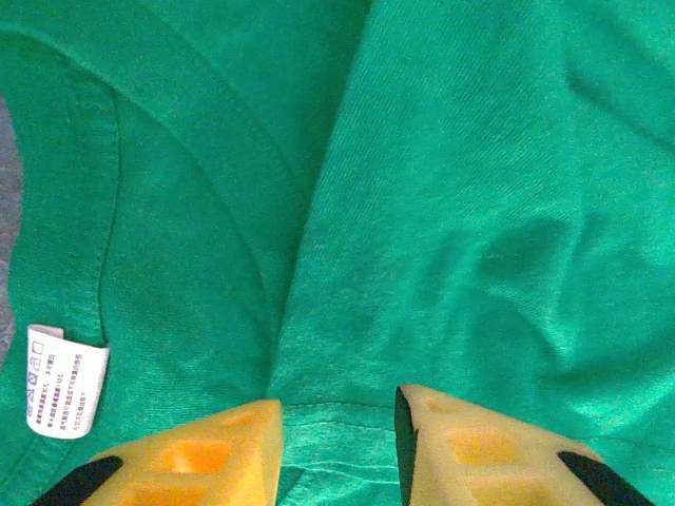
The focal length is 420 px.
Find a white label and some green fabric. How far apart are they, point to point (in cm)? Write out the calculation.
White label: at (66, 371), depth ≈ 11.5 cm
Green fabric: at (317, 206), depth ≈ 10.2 cm
Difference in the image plane ≈ 8.3 cm
Depth difference = 11.5 - 10.2 = 1.3 cm
Straight-line distance = √(difference in the image plane² + depth difference²) = √(8.3² + 1.3²) = 8.4 cm
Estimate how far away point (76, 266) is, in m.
0.110
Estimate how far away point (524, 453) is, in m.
0.063
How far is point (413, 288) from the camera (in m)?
0.110
